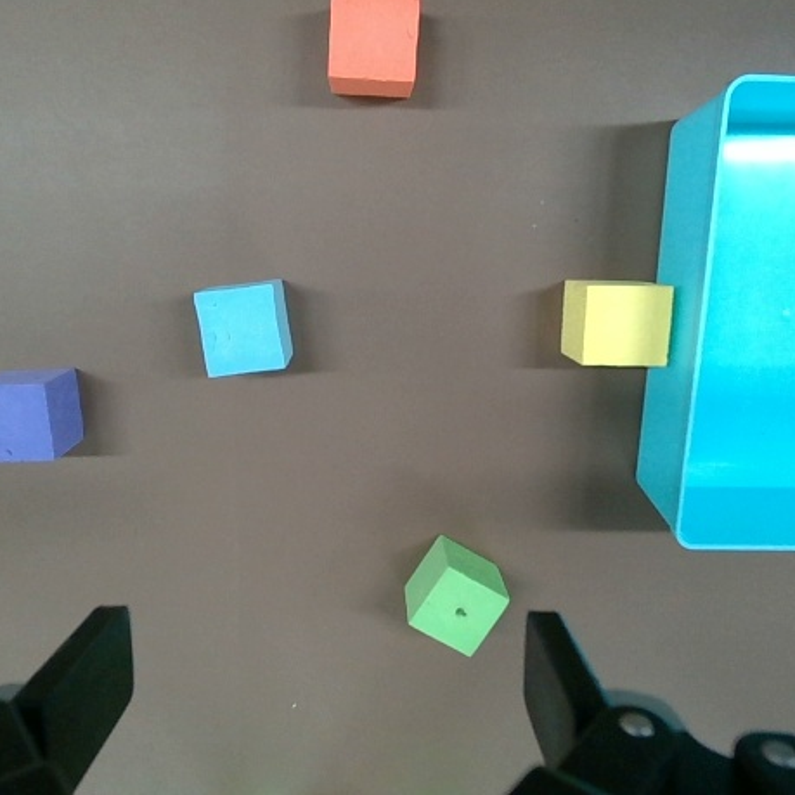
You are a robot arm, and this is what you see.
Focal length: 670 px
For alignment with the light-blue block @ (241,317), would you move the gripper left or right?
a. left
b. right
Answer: a
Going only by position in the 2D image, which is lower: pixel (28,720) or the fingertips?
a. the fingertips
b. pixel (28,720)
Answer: b
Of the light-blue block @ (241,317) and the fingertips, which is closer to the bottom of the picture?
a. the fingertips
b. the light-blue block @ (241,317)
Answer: a
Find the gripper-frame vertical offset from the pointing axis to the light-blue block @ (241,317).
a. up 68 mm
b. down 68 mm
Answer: a
